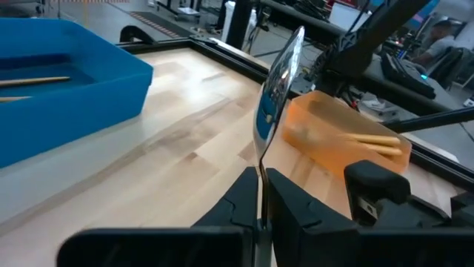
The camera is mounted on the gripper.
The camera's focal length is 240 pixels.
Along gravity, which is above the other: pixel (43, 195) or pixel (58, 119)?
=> pixel (58, 119)
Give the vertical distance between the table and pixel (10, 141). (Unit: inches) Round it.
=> 1 inch
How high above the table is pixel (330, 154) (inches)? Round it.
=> 1 inch
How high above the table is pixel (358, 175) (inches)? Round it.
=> 4 inches
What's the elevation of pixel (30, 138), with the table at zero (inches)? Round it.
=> 1 inch
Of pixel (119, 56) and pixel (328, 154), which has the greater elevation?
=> pixel (119, 56)
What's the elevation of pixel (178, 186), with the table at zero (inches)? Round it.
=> 0 inches
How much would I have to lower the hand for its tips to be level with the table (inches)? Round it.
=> 5 inches
